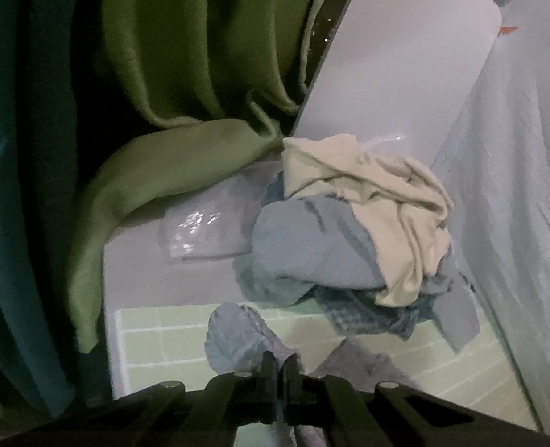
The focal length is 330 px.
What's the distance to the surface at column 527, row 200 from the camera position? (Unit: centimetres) 49.6 centimeters
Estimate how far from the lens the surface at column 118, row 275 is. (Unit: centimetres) 33.6 centimeters
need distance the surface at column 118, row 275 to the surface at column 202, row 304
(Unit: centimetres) 10.0 centimeters
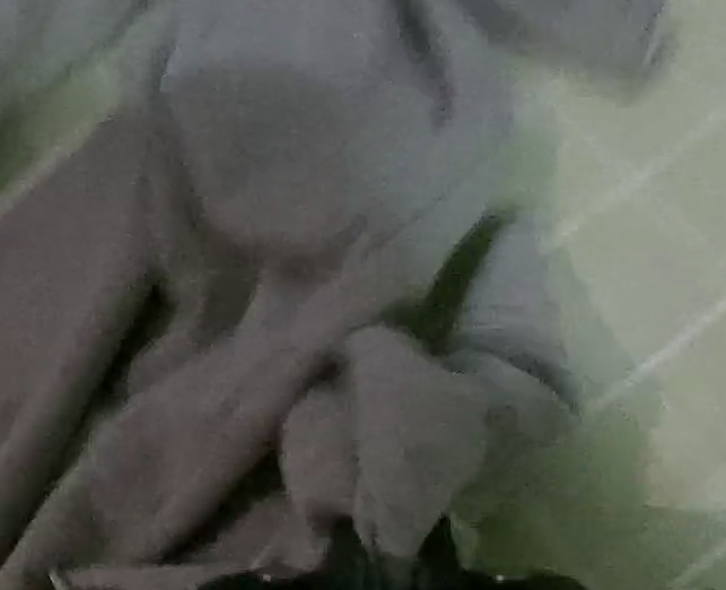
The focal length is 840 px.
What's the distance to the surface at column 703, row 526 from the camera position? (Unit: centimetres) 17.0 centimeters
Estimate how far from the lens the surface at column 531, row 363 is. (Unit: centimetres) 20.2 centimeters
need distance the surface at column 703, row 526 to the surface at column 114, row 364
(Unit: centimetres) 17.1 centimeters
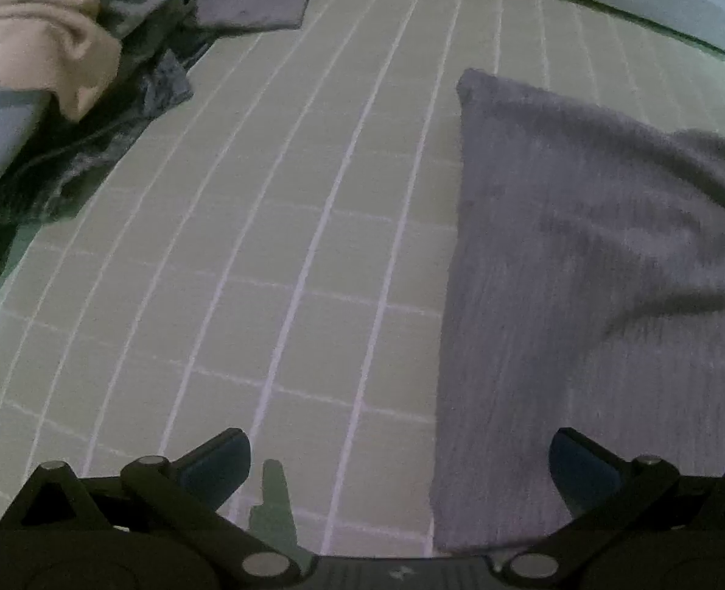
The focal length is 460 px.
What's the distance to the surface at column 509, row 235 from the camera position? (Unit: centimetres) 18.6 centimeters
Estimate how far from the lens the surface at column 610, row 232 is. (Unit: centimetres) 18.0 centimeters
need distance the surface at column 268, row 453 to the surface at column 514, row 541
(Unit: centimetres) 10.1 centimeters
